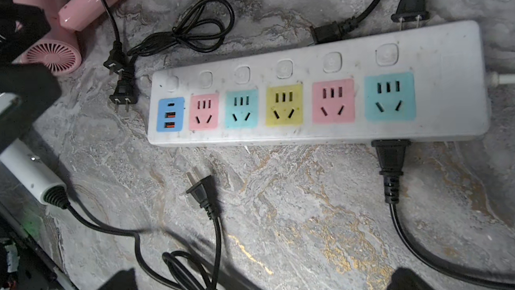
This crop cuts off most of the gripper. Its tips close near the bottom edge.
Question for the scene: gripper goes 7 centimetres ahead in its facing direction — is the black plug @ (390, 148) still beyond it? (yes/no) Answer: yes
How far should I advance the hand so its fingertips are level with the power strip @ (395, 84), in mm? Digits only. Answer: 135
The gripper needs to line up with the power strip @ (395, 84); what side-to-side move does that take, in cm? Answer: right by 9.6
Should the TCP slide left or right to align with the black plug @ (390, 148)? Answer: right
